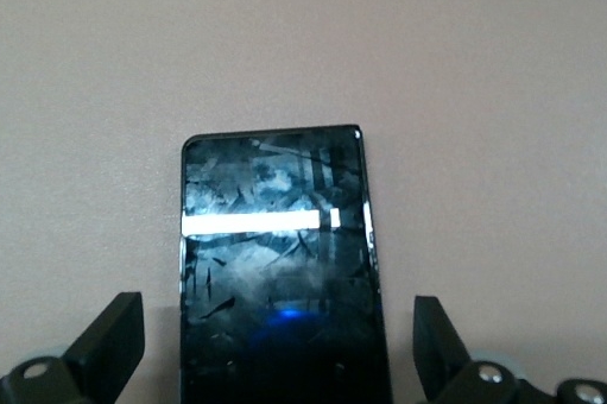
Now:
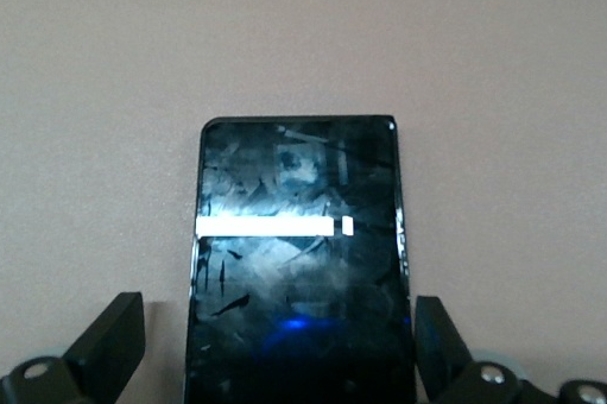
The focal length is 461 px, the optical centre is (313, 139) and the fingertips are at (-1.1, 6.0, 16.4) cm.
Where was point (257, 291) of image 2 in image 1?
[241, 294]
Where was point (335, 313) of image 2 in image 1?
[313, 309]
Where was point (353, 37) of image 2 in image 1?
[315, 51]
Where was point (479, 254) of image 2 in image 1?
[437, 249]
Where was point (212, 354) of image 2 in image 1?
[203, 354]
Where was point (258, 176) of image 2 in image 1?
[236, 188]
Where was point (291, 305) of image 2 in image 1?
[273, 304]
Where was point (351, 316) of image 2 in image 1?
[328, 311]
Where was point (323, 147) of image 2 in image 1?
[296, 158]
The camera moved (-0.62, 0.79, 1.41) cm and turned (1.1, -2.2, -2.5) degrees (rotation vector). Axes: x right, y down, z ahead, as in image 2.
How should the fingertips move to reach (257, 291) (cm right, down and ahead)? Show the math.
In image 1: (241, 294)
Lens distortion: small
Without the rotation = (241, 294) rotated by (-1.1, 2.2, 2.5) degrees = (252, 300)
Disparity in y = 300 − 291 = 9 px, too small to triangulate
Estimated depth ≈ 15.2 cm
Right of the camera = (x − centre x) × depth ÷ focal length = (257 − 313) × 15.2 ÷ 461 = -1.8 cm
Down from the camera = (y − centre y) × depth ÷ focal length = (291 − 139) × 15.2 ÷ 461 = 5.0 cm
From the fingertips = (right, down, depth) − fingertips = (-1.8, 5.0, 15.2) − (-1.1, 6.0, 16.4) = (-0.7, -1.0, -1.2) cm
Between the fingers? maybe
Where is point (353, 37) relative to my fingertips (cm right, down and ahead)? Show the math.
In image 1: (315, 51)
Lens distortion: small
Without the rotation = (315, 51) rotated by (-1.1, 2.2, 2.5) degrees = (336, 61)
Disparity in y = 61 − 37 = 24 px
Pixels from centre = 61 − 139 = -78 px
Depth = (focal length × move down − pixels from centre × move ahead) ÷ disparity = (461 × 0.79 − (-78) × 1.41) ÷ 24 = (364.19 − (-109.98)) ÷ 24 = 474.17 ÷ 24 = 19.8 cm
Right of the camera = (x − centre x) × depth ÷ focal length = (353 − 313) × 19.8 ÷ 461 = 1.7 cm
Down from the camera = (y − centre y) × depth ÷ focal length = (37 − 139) × 19.8 ÷ 461 = -4.4 cm
From the fingertips = (right, down, depth) − fingertips = (1.7, -4.4, 19.8) − (-1.1, 6.0, 16.4) = (2.8, -10.4, 3.4) cm
Between the fingers? no
